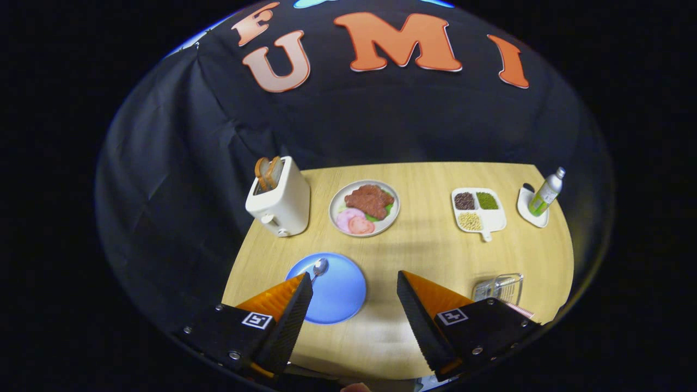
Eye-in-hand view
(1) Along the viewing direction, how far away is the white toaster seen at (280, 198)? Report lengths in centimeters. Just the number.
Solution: 39.2
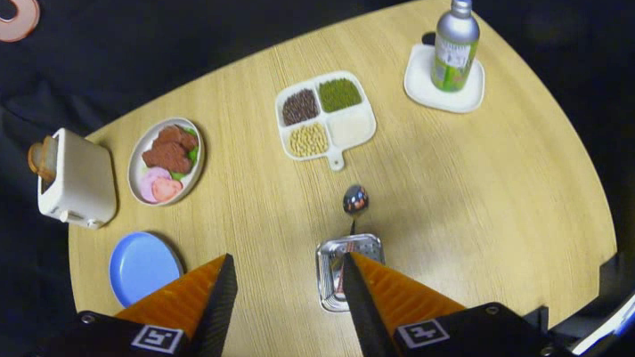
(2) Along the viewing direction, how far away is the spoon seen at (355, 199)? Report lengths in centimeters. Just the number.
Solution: 41.9
